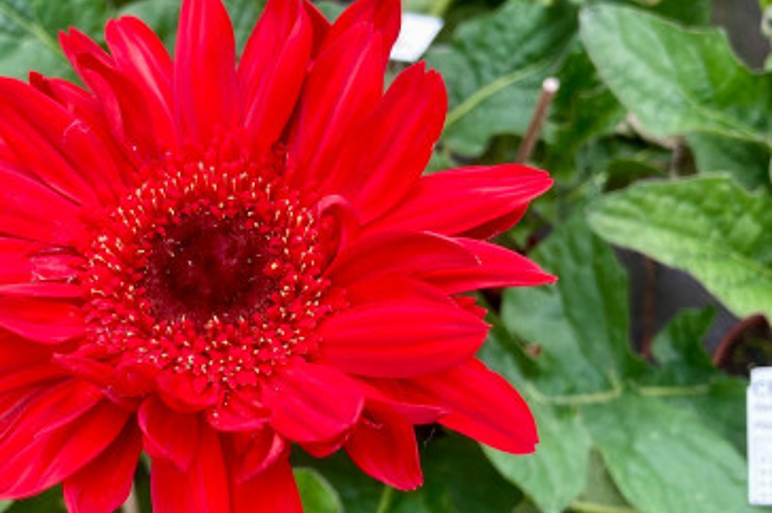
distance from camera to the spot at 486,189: 10.2 inches
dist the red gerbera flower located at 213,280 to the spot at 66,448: 1.5 inches
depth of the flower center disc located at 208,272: 10.9 inches
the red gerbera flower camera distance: 10.9 inches
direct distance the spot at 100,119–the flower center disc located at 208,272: 1.1 inches
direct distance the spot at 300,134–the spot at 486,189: 1.2 inches
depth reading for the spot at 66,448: 10.0 inches
